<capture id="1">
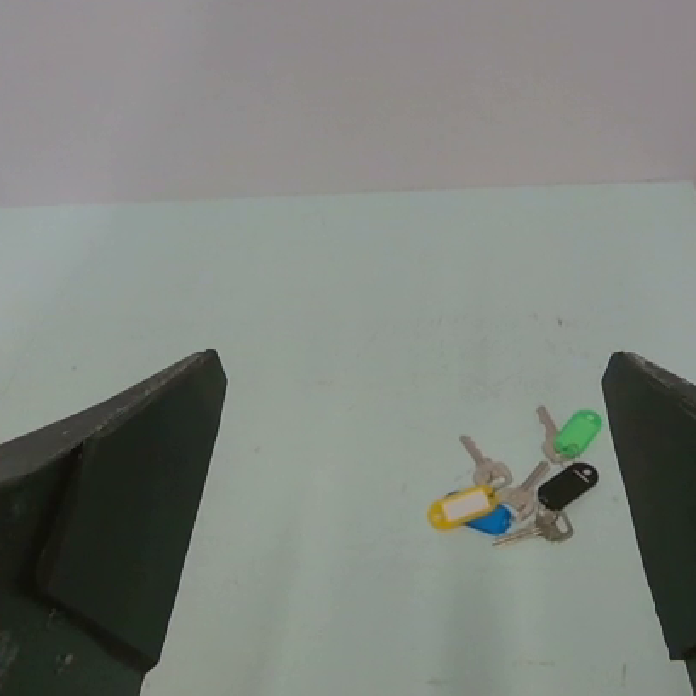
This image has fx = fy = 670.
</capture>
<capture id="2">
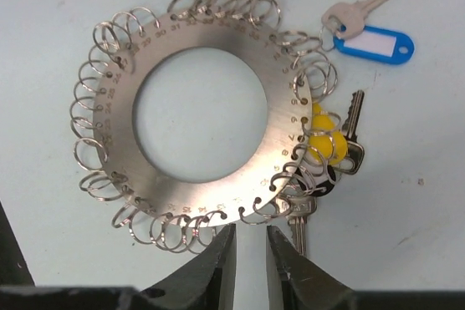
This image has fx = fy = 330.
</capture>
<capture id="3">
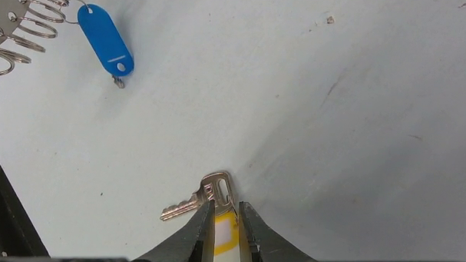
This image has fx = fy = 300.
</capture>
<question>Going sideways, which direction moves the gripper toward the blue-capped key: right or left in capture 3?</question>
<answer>left</answer>
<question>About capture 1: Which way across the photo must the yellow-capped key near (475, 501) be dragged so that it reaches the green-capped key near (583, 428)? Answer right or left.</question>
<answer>right</answer>
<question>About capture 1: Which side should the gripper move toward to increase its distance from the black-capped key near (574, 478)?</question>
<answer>left</answer>
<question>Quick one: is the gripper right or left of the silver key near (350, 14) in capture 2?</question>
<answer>left</answer>
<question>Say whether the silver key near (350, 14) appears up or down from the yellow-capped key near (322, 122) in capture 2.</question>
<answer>up</answer>
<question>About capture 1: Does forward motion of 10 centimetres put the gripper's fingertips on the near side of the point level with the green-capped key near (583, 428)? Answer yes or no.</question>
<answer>yes</answer>
